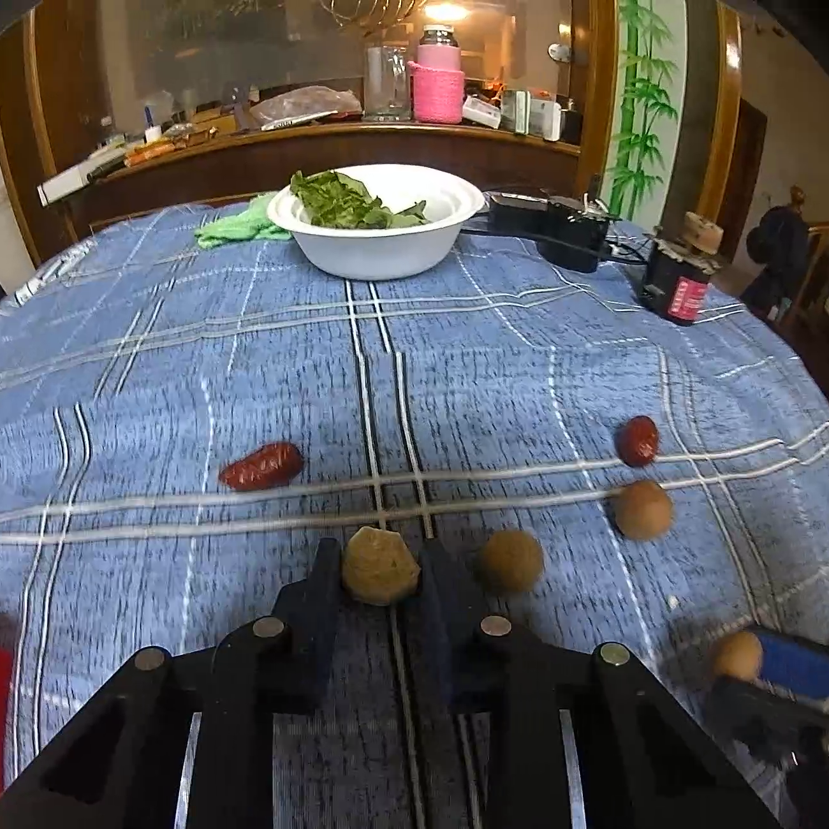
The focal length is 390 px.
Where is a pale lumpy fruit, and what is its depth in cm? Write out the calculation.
Pixel: (381, 565)
Edges: (372, 604), (387, 530)
Span in the image = sqrt((387 - 372)^2 + (604 - 530)^2) = 76 px
Actual span: about 2.3 cm
Depth = focal length * actual span / span in the image = 390 * 2.3 / 76 = 11.8 cm
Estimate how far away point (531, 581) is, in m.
0.107
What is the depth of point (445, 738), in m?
0.090
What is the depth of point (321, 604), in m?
0.087
